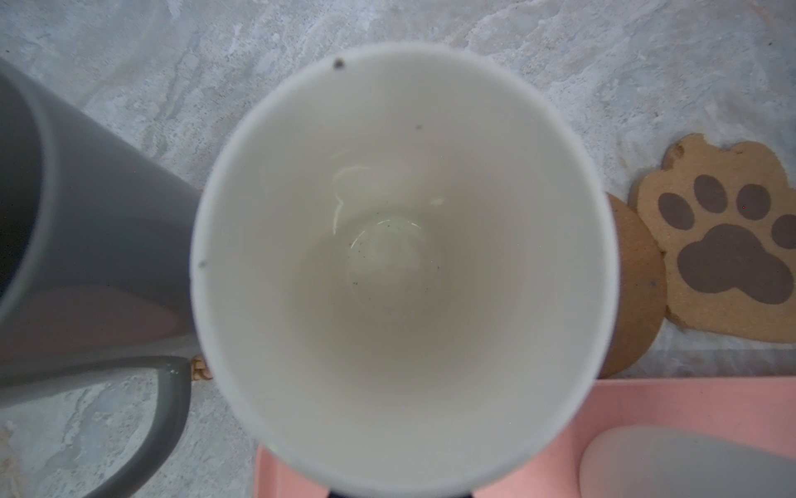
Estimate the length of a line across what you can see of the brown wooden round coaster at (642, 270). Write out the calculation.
Actual size ~ 8.1 cm
Edge pixels: (632, 364), (638, 216)
Size in the image = sqrt((638 - 632)**2 + (364 - 216)**2) = 148 px
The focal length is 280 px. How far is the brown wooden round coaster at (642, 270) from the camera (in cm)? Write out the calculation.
Distance from the camera = focal length * actual size / size in the image = 280 * 8.1 / 148 = 15.3 cm
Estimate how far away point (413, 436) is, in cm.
6.5
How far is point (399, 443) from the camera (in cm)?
6.3
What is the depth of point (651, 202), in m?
0.176
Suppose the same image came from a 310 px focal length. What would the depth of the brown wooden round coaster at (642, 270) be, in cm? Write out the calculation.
Distance from the camera = focal length * actual size / size in the image = 310 * 8.1 / 148 = 17.0 cm
